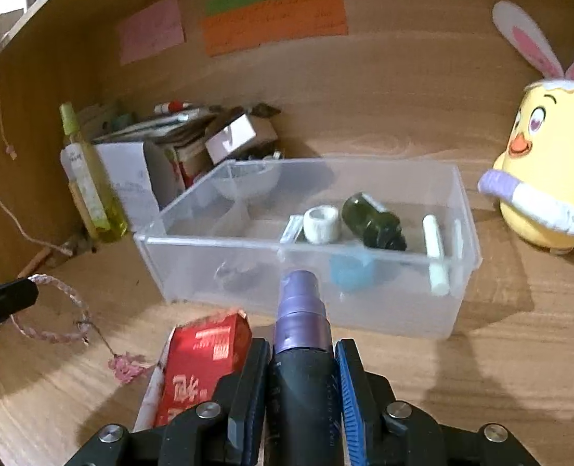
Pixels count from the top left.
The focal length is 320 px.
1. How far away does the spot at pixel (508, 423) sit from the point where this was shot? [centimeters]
13.4 centimeters
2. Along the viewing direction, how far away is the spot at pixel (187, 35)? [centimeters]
40.5 centimeters
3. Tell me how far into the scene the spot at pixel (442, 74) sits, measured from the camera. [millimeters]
323 millimeters
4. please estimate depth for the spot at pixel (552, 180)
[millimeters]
202 millimeters
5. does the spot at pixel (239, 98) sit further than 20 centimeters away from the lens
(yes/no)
yes
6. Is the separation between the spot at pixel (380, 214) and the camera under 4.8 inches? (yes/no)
no
